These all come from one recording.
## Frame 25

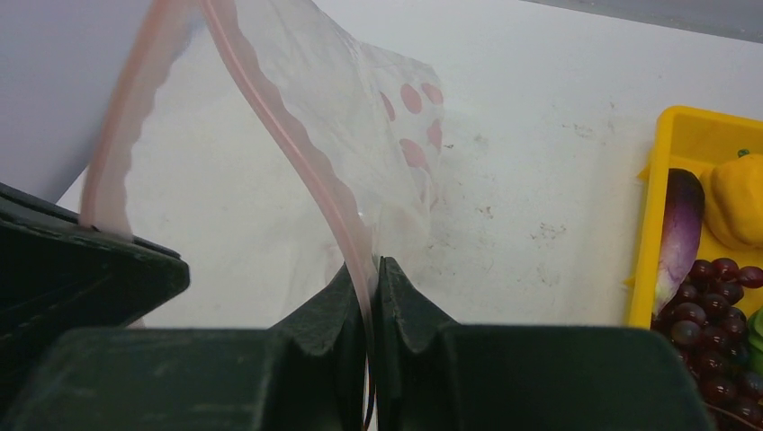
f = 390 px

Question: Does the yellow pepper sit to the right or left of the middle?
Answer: right

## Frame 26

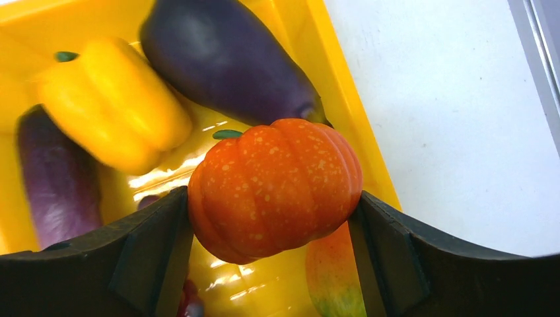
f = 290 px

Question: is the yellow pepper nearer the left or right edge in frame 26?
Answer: left

